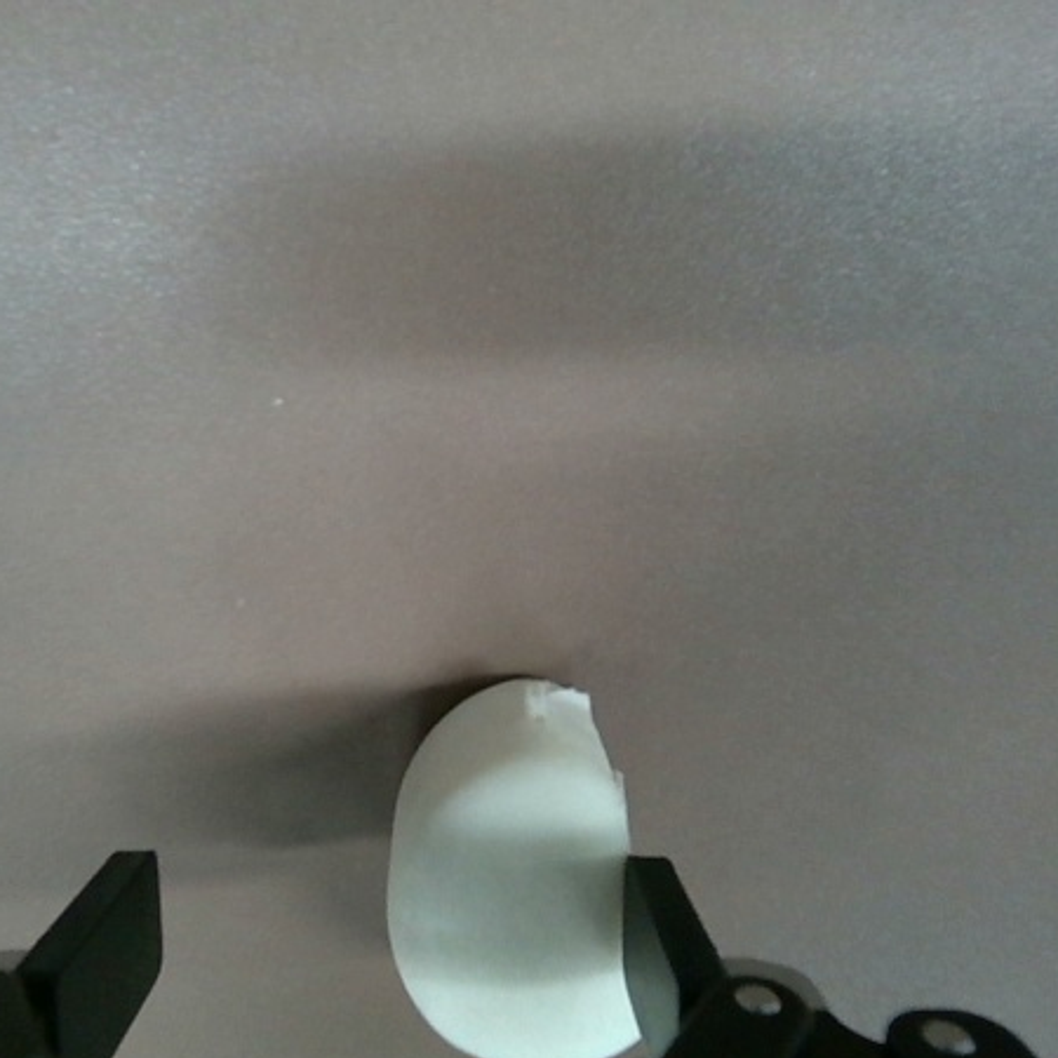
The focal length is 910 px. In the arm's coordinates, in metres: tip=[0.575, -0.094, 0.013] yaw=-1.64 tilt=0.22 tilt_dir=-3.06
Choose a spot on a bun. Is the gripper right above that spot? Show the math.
Bun: pixel (511, 875)
Going straight down, the gripper lands at: (389, 918)
Gap right in the picture ≈ 0.020 m
Gap up in the picture ≈ 0.021 m
Picture right, in the arm's axes = (cos(yaw), sin(yaw)) = (cos(-1.64), sin(-1.64)) = (-0.069, -0.998)
Picture up, in the arm's axes = (-sin(yaw), cos(yaw)) = (0.998, -0.069)
Move = gap right × picture right + gap up × picture up = 0.020 × (-0.069, -0.998) + 0.021 × (0.998, -0.069) = (0.020, -0.021) m
Goal = tip + move = (0.575, -0.094) + (0.020, -0.021) = (0.595, -0.115) m
Length of the move = √(0.020² + (-0.021)²) = 0.029 m
Lined up (within 0.02 m)? 0.029 ≥ 0.02, so no
